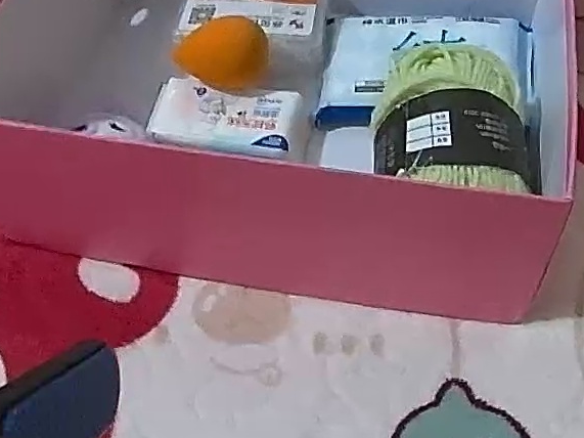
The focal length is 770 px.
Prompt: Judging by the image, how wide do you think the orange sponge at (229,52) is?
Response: About 0.048 meters.

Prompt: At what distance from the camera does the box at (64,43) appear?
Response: About 0.426 meters.

